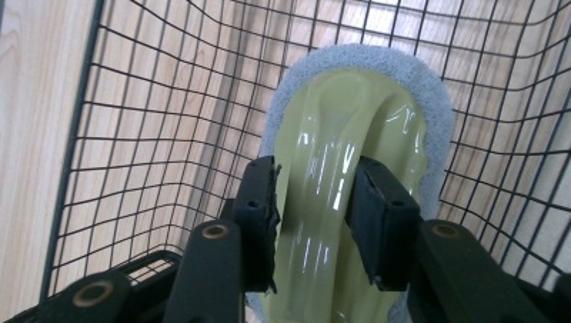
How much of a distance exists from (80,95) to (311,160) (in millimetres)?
82

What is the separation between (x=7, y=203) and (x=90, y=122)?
0.12 m

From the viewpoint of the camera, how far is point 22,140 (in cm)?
23.7

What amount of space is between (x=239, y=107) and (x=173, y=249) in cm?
9.6

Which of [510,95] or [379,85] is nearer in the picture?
[379,85]

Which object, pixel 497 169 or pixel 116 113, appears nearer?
pixel 497 169

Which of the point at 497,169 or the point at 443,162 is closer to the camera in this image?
the point at 443,162

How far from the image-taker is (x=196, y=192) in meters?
0.18

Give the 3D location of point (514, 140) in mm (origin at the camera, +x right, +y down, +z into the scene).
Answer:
(97, -9, 132)

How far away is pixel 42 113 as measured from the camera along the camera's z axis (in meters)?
0.23

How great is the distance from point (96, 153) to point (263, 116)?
12.9 centimetres

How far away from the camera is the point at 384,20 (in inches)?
5.72

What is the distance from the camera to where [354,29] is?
150 mm

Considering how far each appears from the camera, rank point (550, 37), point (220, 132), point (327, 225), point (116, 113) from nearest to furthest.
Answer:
point (327, 225), point (550, 37), point (220, 132), point (116, 113)

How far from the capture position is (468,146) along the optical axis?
0.13 metres

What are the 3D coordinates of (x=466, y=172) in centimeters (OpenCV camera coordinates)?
(8.0, 0.5, 13.7)

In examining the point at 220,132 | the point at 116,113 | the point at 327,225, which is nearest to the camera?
the point at 327,225

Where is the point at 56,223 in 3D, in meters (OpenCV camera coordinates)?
(-0.084, 0.023, 0.111)

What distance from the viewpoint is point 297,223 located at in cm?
8.9

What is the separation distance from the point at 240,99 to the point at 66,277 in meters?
0.20

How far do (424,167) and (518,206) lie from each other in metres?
0.07

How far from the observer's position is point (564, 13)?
124 millimetres

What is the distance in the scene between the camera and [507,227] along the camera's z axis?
13.4 centimetres
